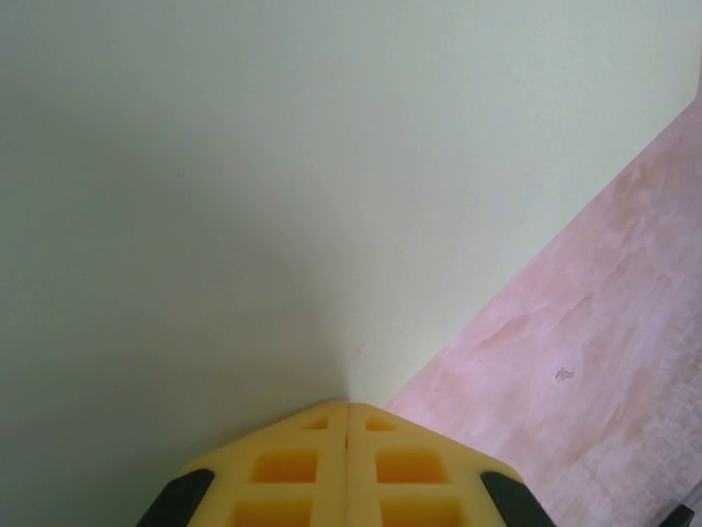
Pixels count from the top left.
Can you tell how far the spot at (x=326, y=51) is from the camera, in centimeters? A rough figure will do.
7
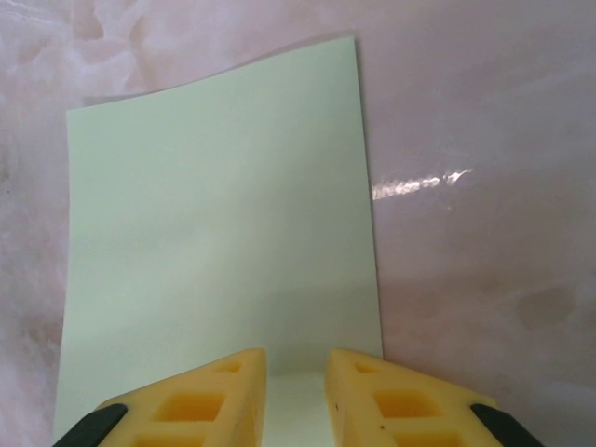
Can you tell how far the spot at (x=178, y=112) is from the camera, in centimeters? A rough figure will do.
10
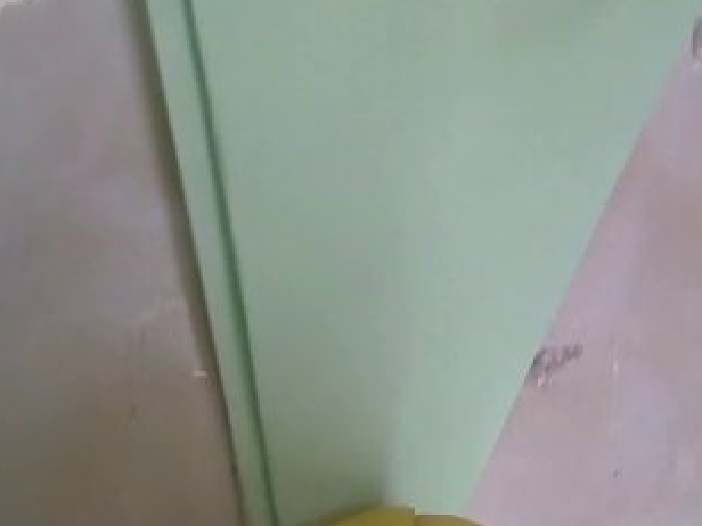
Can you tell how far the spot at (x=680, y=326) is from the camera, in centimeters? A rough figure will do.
13
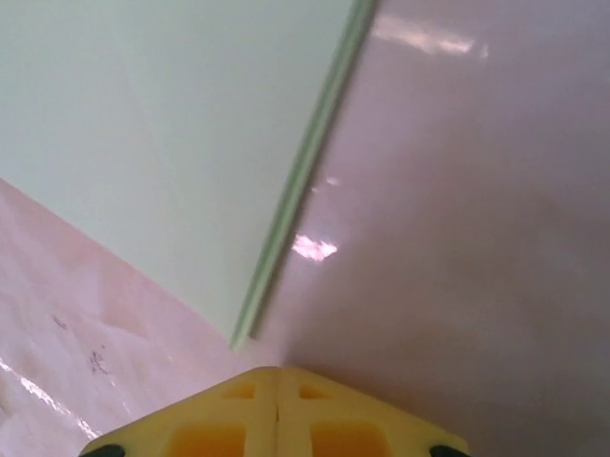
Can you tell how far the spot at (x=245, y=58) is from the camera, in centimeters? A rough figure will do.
8
